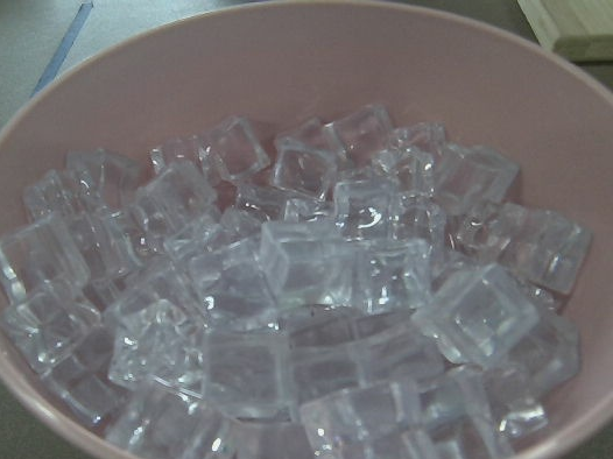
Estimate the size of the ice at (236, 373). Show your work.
Real size ≈ 2.3 cm
Endpoints: (204, 373), (287, 375)
Size in the image = sqrt((287 - 204)^2 + (375 - 373)^2) = 83 px
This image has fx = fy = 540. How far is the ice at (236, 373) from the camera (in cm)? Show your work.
Distance = focal length * real size / size in the image = 540 * 2.3 / 83 = 15.0 cm
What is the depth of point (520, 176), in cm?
19.6
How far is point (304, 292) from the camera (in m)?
0.17
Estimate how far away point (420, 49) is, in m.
0.21
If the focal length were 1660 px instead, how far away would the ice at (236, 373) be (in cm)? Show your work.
Distance = focal length * real size / size in the image = 1660 * 2.3 / 83 = 46.0 cm
